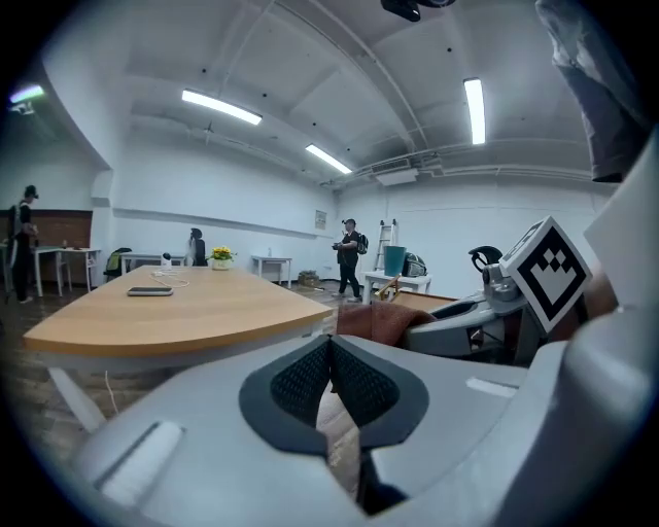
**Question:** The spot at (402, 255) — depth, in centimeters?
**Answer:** 135.3

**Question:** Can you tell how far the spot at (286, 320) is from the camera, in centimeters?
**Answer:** 38.0

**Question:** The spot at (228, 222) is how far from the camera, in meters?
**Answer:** 2.913

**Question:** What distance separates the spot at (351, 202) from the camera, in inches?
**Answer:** 181.2

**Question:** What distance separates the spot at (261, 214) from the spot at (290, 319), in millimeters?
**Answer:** 3504

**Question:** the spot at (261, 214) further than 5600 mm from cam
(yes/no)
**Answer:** no

